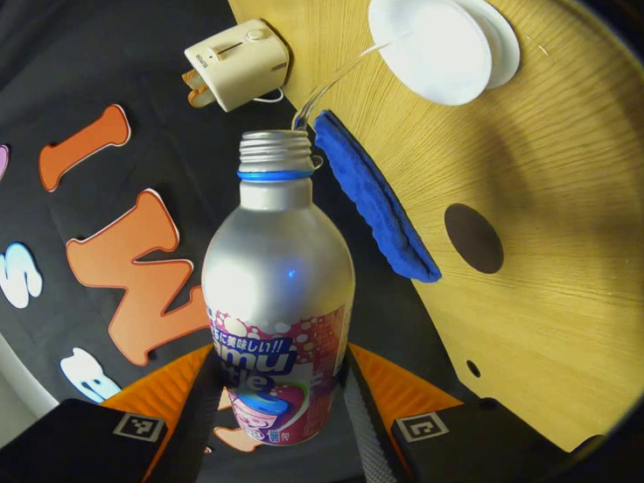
distance from camera to the spot at (297, 58)? I need it in cm.
38.3 cm

What's nearer the camera in this picture, the spot at (255, 42) or the spot at (126, 278)?
The spot at (255, 42)

The spot at (178, 283) is how far from the camera? I need it in cm.
53.7 cm

From the spot at (255, 42), how far is the spot at (178, 283)? I need it in cm.
55.6 cm

Does the spot at (170, 190) or the spot at (443, 387) sit farther from the camera?
The spot at (443, 387)

How much distance separates the camera from the spot at (320, 67)? I need it in cm.
34.5 cm

